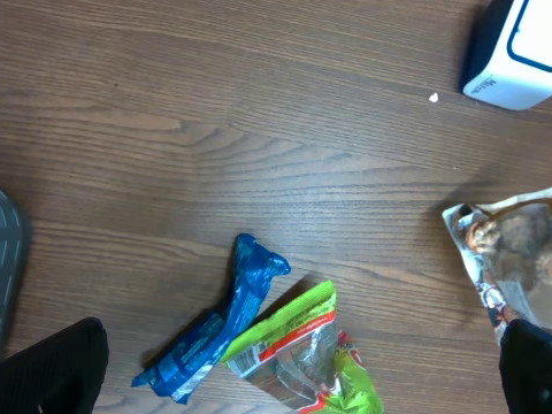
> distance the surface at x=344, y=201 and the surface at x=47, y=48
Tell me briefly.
Somewhere around 33.8 cm.
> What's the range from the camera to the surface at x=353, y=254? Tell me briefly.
It's roughly 41.0 cm from the lens.
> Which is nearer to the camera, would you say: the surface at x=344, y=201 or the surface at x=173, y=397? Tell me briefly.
It looks like the surface at x=173, y=397 is nearer.
